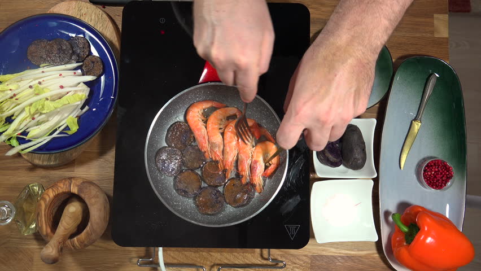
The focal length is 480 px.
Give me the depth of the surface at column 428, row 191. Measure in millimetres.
793 mm

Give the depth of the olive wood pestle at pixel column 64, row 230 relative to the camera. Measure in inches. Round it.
27 in

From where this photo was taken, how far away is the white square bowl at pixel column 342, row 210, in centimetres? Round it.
78 cm

